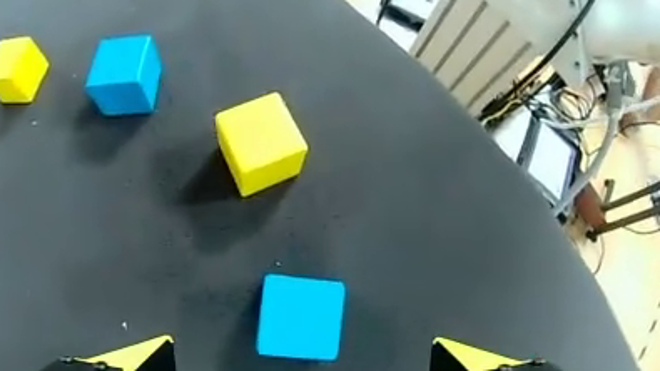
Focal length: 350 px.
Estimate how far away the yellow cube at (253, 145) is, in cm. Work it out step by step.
Actual size ≈ 3.2 cm
Opposite edges: (226, 157), (297, 127)
Size in pixels = √((297 − 226)² + (157 − 127)²) = 77 px
Distance from the camera = focal length × actual size ÷ size in pixels = 350 × 3.2 ÷ 77 = 14.5 cm
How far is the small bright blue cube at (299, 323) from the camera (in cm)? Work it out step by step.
Actual size ≈ 3.1 cm
Opposite edges: (296, 359), (305, 277)
Size in pixels = √((305 − 296)² + (359 − 277)²) = 82 px
Distance from the camera = focal length × actual size ÷ size in pixels = 350 × 3.1 ÷ 82 = 13.2 cm
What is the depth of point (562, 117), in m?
0.78
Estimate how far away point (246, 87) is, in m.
0.18
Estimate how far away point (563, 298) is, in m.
0.17
